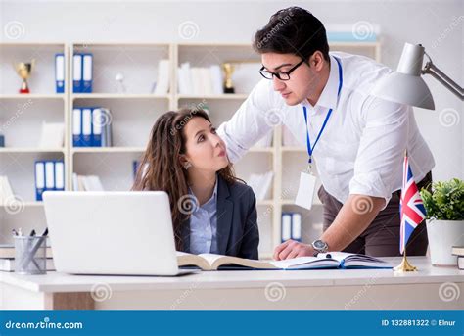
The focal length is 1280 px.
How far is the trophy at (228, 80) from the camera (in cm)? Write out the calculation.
Edge pixels: (228, 62), (228, 93)
Physical size: about 21.5 cm
Size in pixels = 93 - 62 = 31 px
Depth = focal length * physical size / size in pixels = 1280 * 21.5 / 31 = 887.7 cm
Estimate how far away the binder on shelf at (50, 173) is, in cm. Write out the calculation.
Edge pixels: (49, 160), (50, 189)
Physical size: about 19.2 cm
Size in pixels = sqrt((50 - 49)^2 + (189 - 160)^2) = 29 px
Depth = focal length * physical size / size in pixels = 1280 * 19.2 / 29 = 847.4 cm
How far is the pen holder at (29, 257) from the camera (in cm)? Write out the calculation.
Edge pixels: (29, 235), (29, 274)
Physical size: about 8.6 cm
Size in pixels = 274 - 235 = 39 px
Depth = focal length * physical size / size in pixels = 1280 * 8.6 / 39 = 282.3 cm
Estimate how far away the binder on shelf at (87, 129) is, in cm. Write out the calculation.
Edge pixels: (87, 107), (86, 146)
Physical size: about 25.7 cm
Size in pixels = sqrt((87 - 86)^2 + (146 - 107)^2) = 39 px
Depth = focal length * physical size / size in pixels = 1280 * 25.7 / 39 = 843.5 cm
